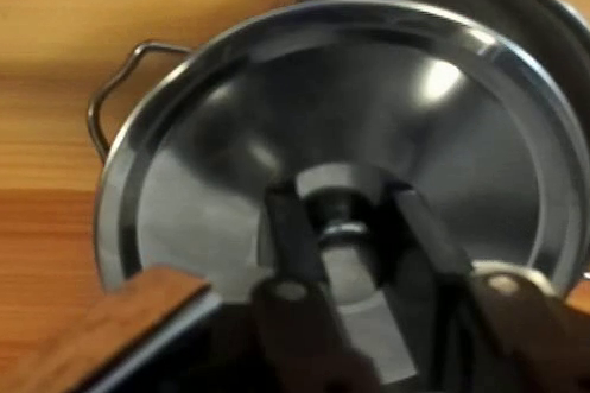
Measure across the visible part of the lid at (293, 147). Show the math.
True size ≈ 9.8 cm
Edges: (112, 150), (584, 143)
Size in the image = √((584 - 112)² + (150 - 143)²) = 472 px
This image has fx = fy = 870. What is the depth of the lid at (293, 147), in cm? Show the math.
Distance from the camera = focal length × true size / size in the image = 870 × 9.8 / 472 = 18.1 cm
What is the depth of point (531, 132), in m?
0.18
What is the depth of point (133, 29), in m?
0.22
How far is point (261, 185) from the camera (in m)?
0.18
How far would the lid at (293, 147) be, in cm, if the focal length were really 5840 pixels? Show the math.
Distance from the camera = focal length × true size / size in the image = 5840 × 9.8 / 472 = 121.3 cm
